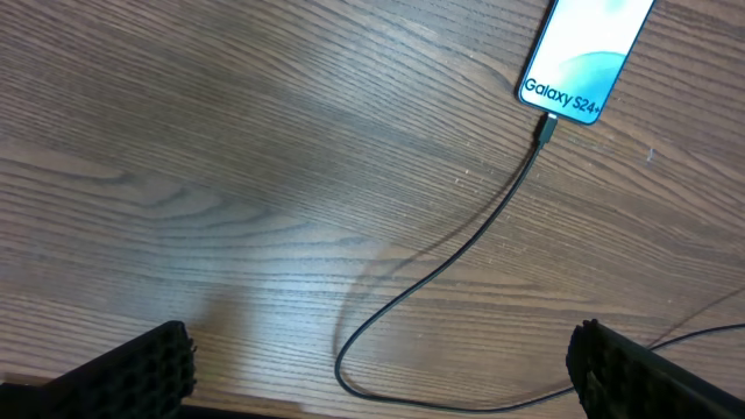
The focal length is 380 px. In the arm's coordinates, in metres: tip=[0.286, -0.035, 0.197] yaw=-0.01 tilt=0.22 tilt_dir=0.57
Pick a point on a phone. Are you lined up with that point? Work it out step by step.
Phone: pixel (594, 27)
Spot straight below the gripper: (323, 165)
Error right in the picture ≈ 0.198 m
Error up in the picture ≈ 0.100 m
Picture right, in the arm's axes = (cos(yaw), sin(yaw)) = (cos(-0.01), sin(-0.01)) = (1.000, -0.010)
Picture up, in the arm's axes = (-sin(yaw), cos(yaw)) = (0.010, 1.000)
Move = error right × picture right + error up × picture up = 0.198 × (1.000, -0.010) + 0.100 × (0.010, 1.000) = (0.199, 0.098) m
Goal = tip + move = (0.286, -0.035) + (0.199, 0.098) = (0.485, 0.063) m
Distance to move = √(0.199² + 0.098²) = 0.222 m
Lined up (within 0.02 m)? 0.222 ≥ 0.02, so no
